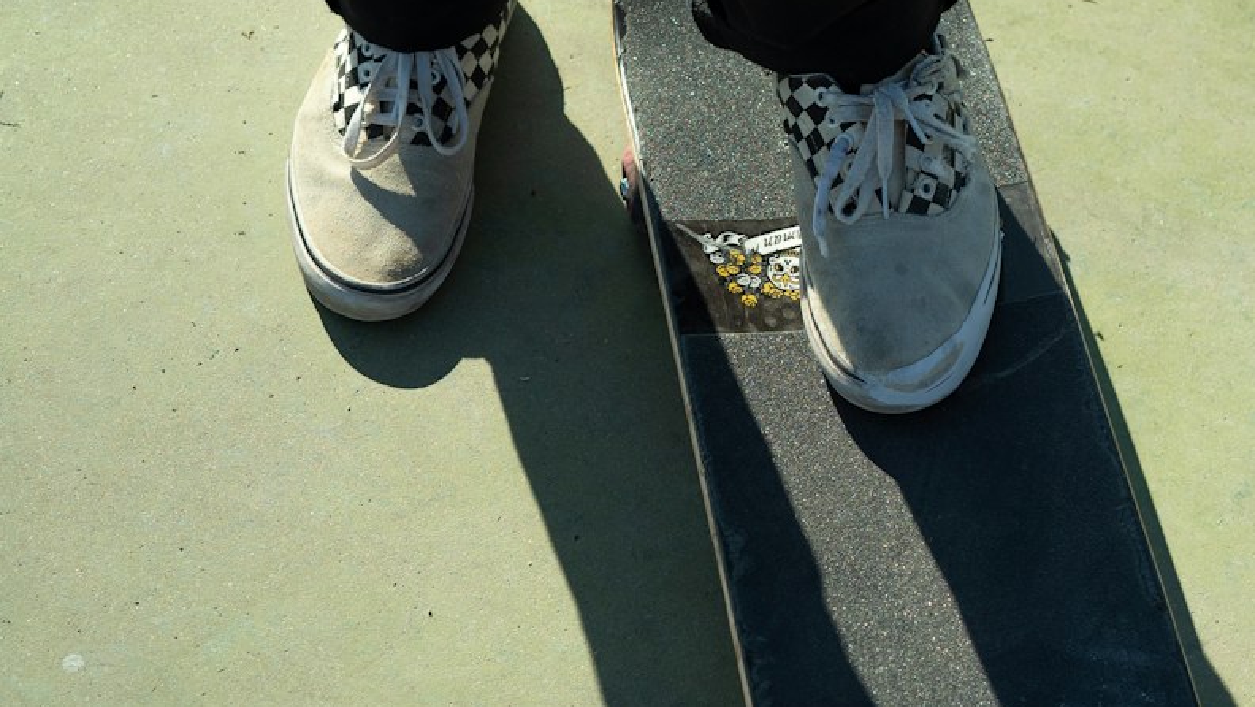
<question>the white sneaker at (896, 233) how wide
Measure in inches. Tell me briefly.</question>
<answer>Approximately 4.0 inches.</answer>
